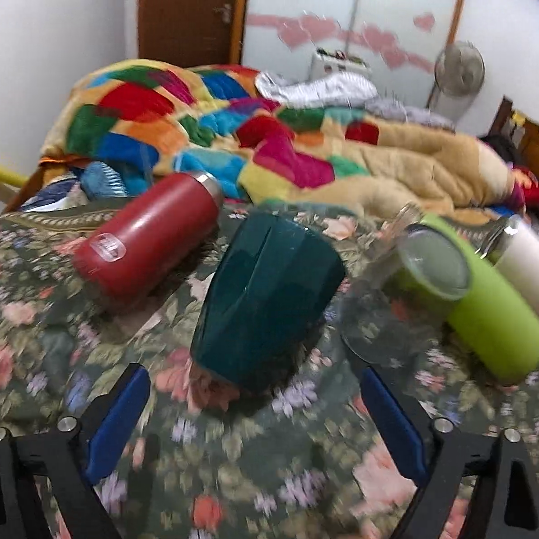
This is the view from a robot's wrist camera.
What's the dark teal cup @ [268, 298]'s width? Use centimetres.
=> 6.0 centimetres
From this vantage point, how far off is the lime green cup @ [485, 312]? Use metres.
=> 0.156 metres
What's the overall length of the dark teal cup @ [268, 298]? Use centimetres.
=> 8.6 centimetres
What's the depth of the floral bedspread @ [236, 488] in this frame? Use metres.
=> 0.132 metres
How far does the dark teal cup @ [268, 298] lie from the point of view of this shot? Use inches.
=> 5.1 inches
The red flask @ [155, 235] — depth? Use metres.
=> 0.171 metres
